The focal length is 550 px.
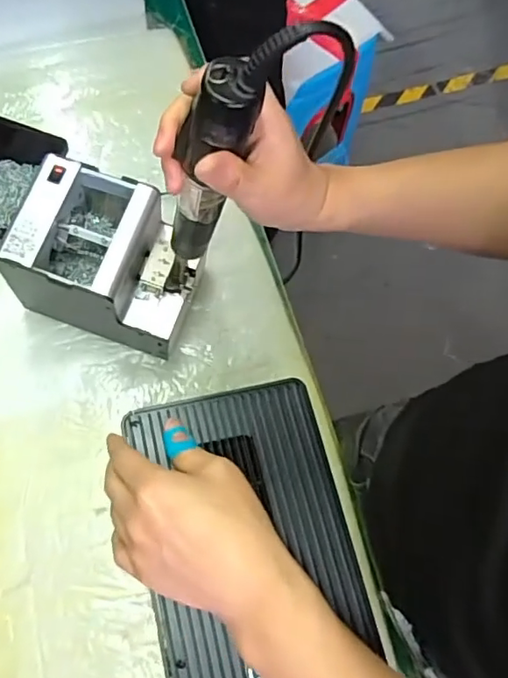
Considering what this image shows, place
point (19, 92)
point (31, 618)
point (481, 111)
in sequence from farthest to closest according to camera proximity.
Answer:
1. point (481, 111)
2. point (19, 92)
3. point (31, 618)

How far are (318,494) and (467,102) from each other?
1769mm

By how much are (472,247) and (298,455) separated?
20.3 centimetres

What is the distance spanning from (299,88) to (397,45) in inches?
33.56

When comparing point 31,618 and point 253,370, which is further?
point 253,370

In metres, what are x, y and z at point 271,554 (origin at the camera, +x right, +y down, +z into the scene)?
(0.006, 0.121, 0.318)

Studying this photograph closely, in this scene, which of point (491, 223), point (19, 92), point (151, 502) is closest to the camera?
point (151, 502)

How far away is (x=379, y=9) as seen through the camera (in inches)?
74.68

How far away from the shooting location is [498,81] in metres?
1.87

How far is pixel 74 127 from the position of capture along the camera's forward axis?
712 mm

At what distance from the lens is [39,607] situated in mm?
524

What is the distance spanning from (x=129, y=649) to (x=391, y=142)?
161.9 cm

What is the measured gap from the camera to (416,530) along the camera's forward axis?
1.580 ft

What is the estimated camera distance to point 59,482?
565mm

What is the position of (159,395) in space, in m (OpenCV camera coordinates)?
(-0.112, 0.064, 0.612)

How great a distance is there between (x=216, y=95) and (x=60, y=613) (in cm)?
49.8

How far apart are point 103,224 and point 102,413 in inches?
8.30

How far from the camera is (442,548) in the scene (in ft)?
1.49

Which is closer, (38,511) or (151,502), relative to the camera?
(151,502)

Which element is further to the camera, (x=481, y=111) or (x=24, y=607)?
(x=481, y=111)

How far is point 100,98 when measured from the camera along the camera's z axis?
0.72 meters

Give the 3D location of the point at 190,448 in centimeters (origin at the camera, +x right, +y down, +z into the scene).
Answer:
(-4.7, 7.5, 37.4)

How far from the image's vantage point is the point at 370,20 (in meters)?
1.21
